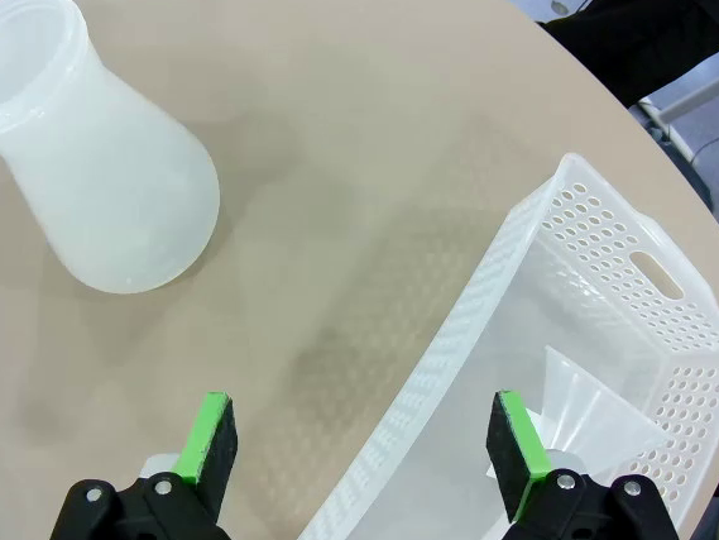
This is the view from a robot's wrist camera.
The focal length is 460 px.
**Tell me: the spot at (619, 445) or the spot at (326, 471), which is nearer the camera?**
the spot at (326, 471)

**Has the spot at (324, 135) got more than 6.9 in of space between it and the camera? (Y/N)**
Y

**Along the viewing direction, how far away is the spot at (259, 181)?**
10.6 in

**How much further from the lens than the spot at (209, 535) is the spot at (696, 116)?**
59.9 in

**20 in: is the spot at (564, 253) farther than that from the camera? (Y/N)**
N

